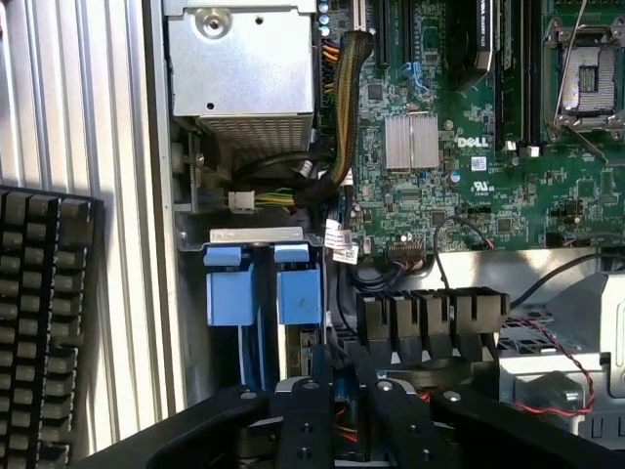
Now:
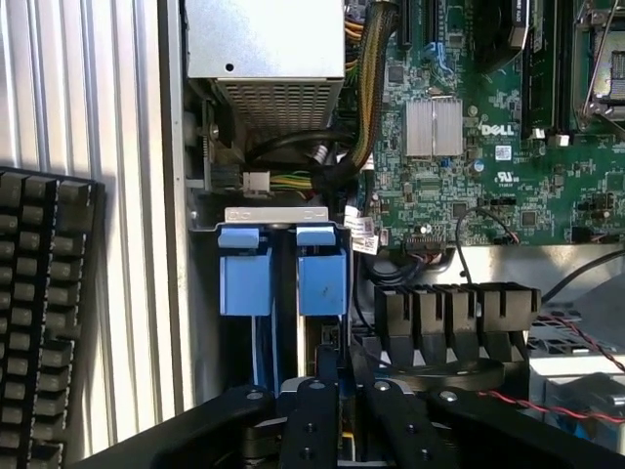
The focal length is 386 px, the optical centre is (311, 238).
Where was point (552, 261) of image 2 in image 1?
[528, 264]
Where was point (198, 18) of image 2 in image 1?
[181, 63]
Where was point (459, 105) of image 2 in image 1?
[435, 119]
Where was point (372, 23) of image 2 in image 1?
[345, 53]
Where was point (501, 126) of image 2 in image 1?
[476, 138]
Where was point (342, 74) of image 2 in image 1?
[312, 108]
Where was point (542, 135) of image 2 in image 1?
[514, 147]
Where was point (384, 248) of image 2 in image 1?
[367, 256]
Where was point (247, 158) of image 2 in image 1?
[234, 177]
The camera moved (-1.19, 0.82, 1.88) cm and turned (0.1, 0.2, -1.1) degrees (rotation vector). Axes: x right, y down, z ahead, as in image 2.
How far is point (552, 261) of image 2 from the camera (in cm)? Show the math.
Same point in image 1: (528, 264)
Lens distortion: small
Without the rotation = (528, 264) rotated by (-0.1, -0.2, 1.1) degrees = (526, 269)
Parallax in x = 526 - 552 = -26 px
Pixels from centre = 526 - 311 = 215 px
Depth = (focal length * move right - pixels from centre * move ahead) / parallax = (386 * (-1.19) - 215 * 1.88) / (-26) = (-459.34 - 404.2) / (-26) = -863.54 / (-26) = 33.2 cm
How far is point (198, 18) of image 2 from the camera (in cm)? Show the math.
Same point in image 1: (181, 63)
Lens distortion: small
Without the rotation = (181, 63) rotated by (-0.1, -0.2, 1.1) degrees = (183, 61)
Parallax in y = 61 - 18 = 43 px
Pixels from centre = 61 - 238 = -177 px
Depth = (focal length * move down - pixels from centre * move ahead) / parallax = (386 * 0.82 - (-177) * 1.88) / 43 = (316.52 - (-332.76)) / 43 = 649.28 / 43 = 15.1 cm
